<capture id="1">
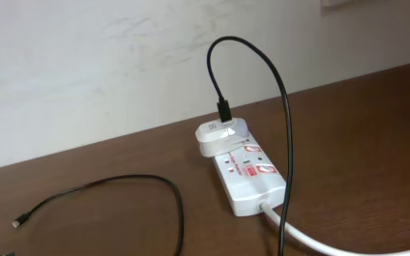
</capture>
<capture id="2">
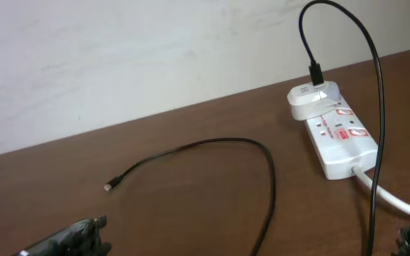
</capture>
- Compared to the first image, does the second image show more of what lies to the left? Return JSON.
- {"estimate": "yes"}
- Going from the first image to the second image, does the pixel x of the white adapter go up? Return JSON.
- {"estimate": "yes"}
